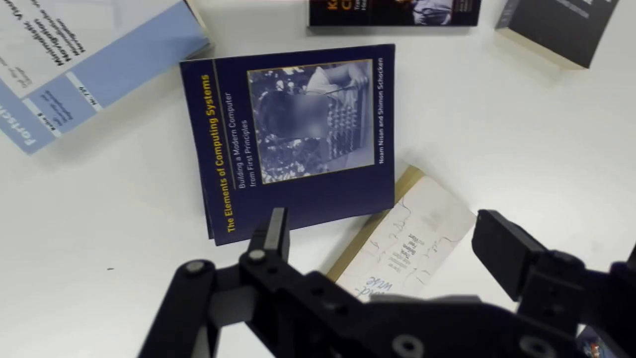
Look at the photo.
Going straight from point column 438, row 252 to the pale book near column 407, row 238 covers 7 centimetres.
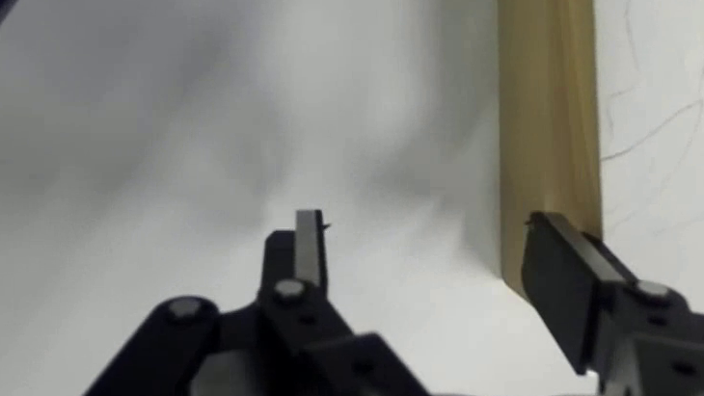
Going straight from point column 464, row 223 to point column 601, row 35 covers 6 centimetres.
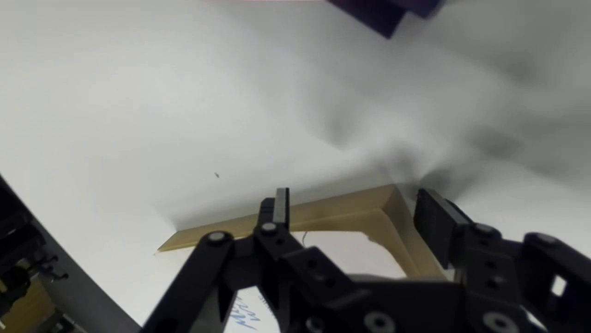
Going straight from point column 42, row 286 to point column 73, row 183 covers 613 centimetres.
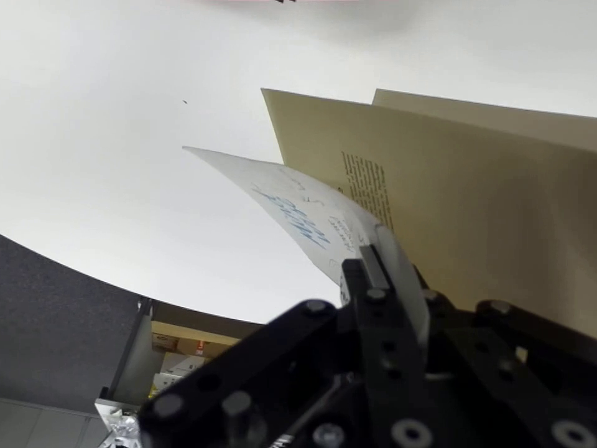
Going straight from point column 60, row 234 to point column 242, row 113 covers 42 centimetres.
